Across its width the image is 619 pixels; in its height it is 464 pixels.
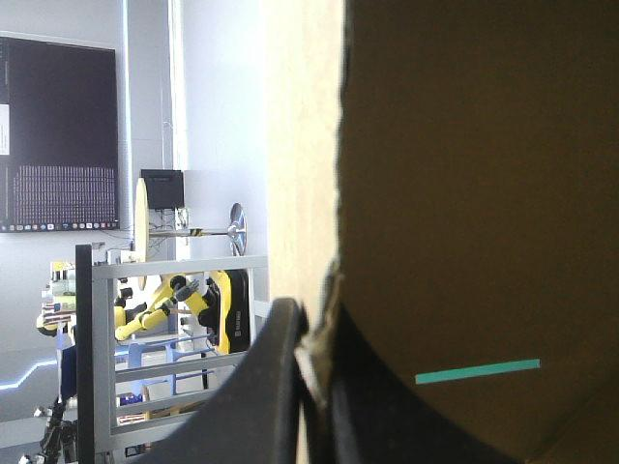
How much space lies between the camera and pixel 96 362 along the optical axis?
1366 millimetres

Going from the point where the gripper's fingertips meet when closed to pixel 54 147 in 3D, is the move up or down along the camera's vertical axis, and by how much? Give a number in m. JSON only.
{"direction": "up", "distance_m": 0.554}

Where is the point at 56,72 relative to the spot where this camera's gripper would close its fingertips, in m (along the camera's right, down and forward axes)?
(-2.163, -1.217, 4.076)

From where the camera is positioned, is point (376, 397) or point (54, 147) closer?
point (376, 397)

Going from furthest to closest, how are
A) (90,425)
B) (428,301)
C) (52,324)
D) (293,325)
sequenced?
(52,324) > (90,425) > (428,301) > (293,325)

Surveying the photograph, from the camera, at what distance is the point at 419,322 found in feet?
0.554

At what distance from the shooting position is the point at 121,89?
439.2 cm

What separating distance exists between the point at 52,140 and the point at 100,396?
3388mm

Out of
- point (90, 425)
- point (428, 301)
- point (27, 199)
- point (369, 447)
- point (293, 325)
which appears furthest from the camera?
point (27, 199)

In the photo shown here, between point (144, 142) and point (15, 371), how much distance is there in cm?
216.2

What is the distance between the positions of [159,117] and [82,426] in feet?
11.714

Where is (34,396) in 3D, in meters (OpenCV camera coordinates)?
(-2.124, 1.481, 3.786)

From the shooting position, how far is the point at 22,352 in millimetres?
3894

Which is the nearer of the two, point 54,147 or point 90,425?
point 90,425

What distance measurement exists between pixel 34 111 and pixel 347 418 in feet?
15.506

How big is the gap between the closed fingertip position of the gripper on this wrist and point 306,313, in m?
0.018

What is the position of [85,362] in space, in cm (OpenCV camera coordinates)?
(-60.2, 42.2, 132.1)

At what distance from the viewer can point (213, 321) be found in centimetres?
253.7

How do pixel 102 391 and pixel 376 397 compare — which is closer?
pixel 376 397

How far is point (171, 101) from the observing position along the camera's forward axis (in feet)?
14.936

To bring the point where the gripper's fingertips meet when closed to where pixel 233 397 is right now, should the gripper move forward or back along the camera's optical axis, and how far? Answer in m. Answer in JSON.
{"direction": "back", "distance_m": 0.044}

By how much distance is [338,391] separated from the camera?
0.077 meters

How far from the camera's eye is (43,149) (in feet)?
13.461

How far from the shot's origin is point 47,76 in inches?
164.02

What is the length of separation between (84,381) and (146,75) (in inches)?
145.06

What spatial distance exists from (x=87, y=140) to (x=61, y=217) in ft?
2.336

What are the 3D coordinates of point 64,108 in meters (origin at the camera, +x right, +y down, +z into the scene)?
(-2.096, -0.866, 4.195)
